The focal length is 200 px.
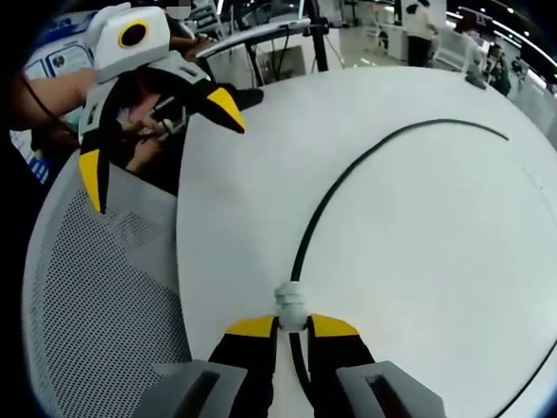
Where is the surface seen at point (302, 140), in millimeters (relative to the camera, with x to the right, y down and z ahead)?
(32, -93, 260)

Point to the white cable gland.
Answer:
[292,303]

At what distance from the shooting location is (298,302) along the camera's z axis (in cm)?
11.0

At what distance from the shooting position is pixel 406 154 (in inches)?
8.27

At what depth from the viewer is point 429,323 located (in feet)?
0.350

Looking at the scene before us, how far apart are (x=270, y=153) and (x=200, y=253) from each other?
153 mm

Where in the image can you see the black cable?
[332, 190]

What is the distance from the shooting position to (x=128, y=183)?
0.202m

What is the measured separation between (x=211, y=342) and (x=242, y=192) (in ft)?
0.533

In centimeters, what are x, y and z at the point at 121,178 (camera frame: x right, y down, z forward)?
(-19.9, -4.2, 19.5)

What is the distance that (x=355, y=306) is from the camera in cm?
13.4

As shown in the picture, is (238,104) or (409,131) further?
(238,104)

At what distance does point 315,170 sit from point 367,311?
0.156 metres

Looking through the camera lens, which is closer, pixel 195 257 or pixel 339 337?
pixel 339 337

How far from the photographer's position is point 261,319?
0.097m

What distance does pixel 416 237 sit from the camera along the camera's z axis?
0.498ft

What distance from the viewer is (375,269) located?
14.7cm
